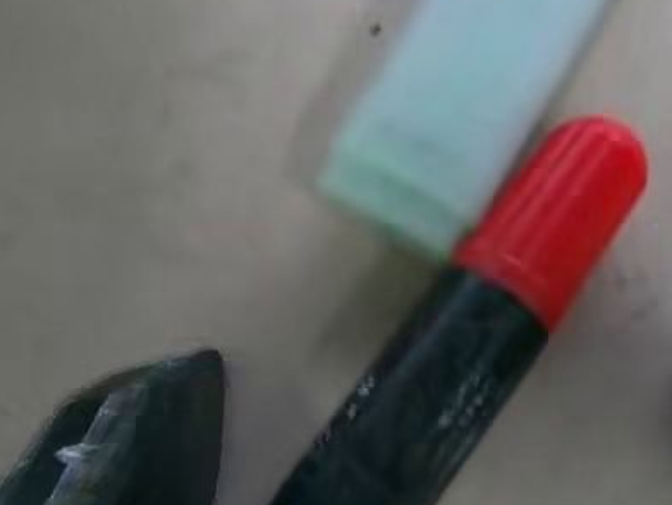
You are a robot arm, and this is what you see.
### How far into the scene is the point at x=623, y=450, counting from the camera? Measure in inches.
around 3.8 inches

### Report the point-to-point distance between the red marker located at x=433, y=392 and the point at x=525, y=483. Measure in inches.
around 0.9 inches

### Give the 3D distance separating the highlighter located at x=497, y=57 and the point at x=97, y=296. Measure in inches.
around 2.6 inches

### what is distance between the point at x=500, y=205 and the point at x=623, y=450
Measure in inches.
around 1.6 inches

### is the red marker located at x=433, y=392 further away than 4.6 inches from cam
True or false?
false

